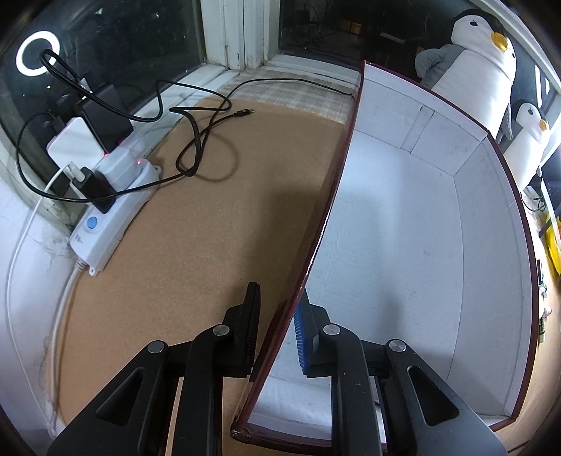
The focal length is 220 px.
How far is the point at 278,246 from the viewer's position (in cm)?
18.2

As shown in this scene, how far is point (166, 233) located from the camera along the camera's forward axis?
0.599 ft

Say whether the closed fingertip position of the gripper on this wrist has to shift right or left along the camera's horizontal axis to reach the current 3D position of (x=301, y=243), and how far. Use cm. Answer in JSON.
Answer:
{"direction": "right", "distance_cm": 2.2}

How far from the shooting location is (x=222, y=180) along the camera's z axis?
0.21 m

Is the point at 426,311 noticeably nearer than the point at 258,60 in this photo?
Yes

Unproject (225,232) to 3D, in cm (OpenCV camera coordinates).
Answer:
(-4.5, -0.1, 18.6)

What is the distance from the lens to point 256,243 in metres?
0.18

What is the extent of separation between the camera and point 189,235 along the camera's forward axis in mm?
183

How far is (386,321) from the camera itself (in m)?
0.15

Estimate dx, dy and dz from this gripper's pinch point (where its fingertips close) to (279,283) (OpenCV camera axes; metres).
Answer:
(0.003, 0.005, 0.038)

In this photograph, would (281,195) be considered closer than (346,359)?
No

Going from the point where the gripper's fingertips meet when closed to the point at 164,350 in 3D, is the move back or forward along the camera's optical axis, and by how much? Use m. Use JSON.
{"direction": "back", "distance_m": 0.066}

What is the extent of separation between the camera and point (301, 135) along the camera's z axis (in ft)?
0.81

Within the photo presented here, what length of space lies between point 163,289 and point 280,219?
12.0 centimetres

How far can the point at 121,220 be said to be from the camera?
170 mm

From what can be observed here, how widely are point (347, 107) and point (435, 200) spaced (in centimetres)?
19.5

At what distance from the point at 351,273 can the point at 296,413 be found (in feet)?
0.40

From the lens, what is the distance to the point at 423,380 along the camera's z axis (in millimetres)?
47

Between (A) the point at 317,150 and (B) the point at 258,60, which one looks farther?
(B) the point at 258,60

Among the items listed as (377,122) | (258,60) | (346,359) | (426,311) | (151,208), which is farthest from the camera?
(258,60)

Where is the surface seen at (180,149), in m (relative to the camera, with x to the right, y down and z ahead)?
(-0.117, -0.102, 0.232)

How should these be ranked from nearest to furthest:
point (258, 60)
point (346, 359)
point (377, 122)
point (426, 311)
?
point (346, 359), point (426, 311), point (377, 122), point (258, 60)

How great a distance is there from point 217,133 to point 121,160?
0.13 meters

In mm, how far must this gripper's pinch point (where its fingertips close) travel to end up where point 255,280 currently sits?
41

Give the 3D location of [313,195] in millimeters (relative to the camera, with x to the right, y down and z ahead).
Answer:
(37, -37, 207)

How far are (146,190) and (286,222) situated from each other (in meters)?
0.15

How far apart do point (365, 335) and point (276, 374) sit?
7.6cm
